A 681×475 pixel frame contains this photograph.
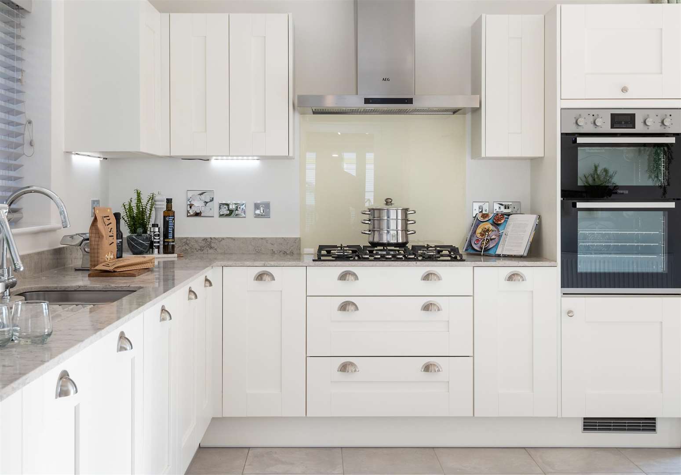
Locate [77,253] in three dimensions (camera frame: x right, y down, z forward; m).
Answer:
(-1.34, 0.08, 3.01)

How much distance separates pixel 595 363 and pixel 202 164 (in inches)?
95.4

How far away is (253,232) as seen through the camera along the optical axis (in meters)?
3.55

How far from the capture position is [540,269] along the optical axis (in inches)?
116

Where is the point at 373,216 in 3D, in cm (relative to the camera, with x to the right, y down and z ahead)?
(18, -12, 326)

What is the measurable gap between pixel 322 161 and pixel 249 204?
51 cm

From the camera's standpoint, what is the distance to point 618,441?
3.02 metres

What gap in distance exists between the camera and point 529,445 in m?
3.03

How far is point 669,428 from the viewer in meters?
3.02

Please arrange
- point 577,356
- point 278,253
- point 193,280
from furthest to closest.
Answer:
point 278,253
point 577,356
point 193,280

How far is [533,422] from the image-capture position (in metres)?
3.03

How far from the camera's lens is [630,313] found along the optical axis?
293 cm

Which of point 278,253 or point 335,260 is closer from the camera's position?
point 335,260

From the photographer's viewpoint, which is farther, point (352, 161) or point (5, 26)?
point (352, 161)

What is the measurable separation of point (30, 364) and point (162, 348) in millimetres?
912

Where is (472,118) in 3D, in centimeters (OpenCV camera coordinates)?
(77, -69, 345)

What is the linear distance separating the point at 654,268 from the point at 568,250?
0.43 meters

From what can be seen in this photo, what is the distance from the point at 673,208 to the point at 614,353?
0.78 m

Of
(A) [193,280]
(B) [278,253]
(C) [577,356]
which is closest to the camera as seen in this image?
(A) [193,280]

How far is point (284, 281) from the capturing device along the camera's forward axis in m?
2.92

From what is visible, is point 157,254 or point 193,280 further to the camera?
point 157,254

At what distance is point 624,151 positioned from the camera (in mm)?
2973

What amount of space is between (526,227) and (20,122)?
2598mm
